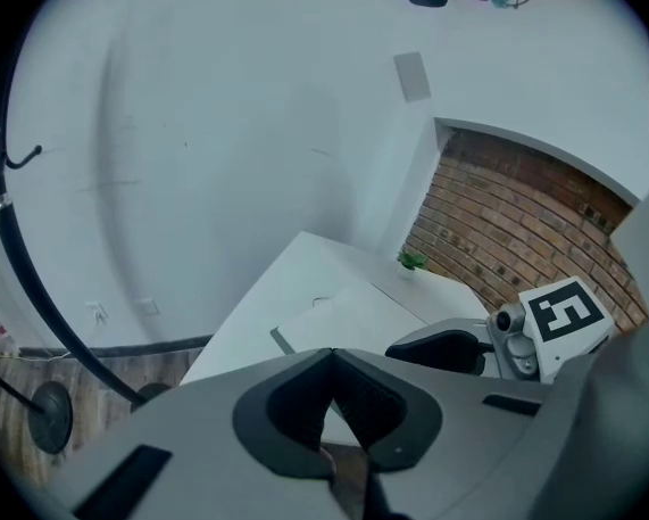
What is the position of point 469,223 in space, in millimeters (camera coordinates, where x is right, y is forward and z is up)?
(666, 628, 174)

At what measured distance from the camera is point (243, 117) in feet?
1.433

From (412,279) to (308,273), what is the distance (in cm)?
37.1

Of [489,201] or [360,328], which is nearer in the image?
[360,328]

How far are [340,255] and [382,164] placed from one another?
0.546 meters

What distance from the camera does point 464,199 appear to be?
2.096 ft

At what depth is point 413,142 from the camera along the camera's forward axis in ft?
2.091

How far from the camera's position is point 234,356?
0.219 m

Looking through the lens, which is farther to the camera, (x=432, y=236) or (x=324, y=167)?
(x=432, y=236)

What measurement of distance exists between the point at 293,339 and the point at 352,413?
209 mm

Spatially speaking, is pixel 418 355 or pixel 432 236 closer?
pixel 418 355

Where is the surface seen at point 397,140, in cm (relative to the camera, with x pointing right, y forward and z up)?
(34.4, 69.7, 58.7)

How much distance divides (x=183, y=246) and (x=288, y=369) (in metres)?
0.711

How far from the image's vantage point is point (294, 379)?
0.213 ft

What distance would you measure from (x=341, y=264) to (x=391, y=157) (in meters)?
0.625

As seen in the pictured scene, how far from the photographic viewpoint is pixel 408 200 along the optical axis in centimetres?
79.3

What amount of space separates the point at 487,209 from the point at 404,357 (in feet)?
2.690

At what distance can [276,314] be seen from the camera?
0.308m

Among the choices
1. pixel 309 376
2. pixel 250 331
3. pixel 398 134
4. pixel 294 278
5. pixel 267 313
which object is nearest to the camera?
pixel 309 376

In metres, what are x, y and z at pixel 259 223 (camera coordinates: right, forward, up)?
(-0.260, 0.664, 0.146)

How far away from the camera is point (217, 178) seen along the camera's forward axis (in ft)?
1.649

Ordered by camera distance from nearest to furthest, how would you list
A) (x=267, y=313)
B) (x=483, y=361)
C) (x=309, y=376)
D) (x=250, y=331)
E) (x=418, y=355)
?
(x=309, y=376) → (x=483, y=361) → (x=418, y=355) → (x=250, y=331) → (x=267, y=313)

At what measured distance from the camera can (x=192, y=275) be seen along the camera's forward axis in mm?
629
